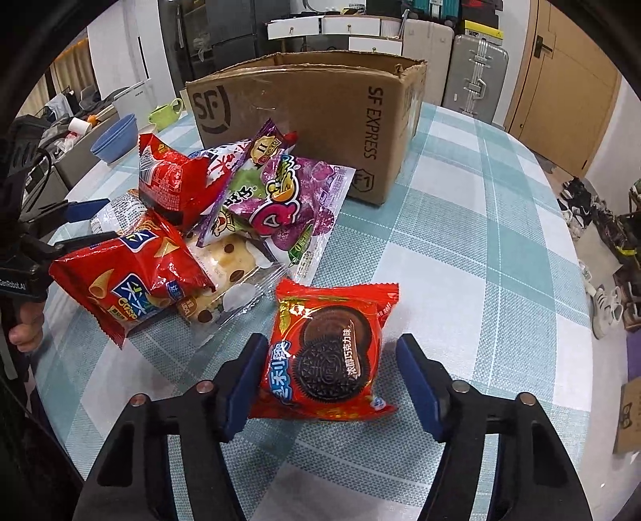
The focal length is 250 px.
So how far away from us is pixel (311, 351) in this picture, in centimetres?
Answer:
10.1 centimetres
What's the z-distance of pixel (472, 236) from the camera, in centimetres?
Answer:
20.3 centimetres
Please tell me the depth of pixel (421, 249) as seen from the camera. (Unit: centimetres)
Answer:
19.3 centimetres
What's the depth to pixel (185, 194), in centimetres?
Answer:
15.1 centimetres
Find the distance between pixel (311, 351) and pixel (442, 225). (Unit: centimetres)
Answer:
17.5 centimetres
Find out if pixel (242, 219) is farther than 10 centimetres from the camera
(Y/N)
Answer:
Y
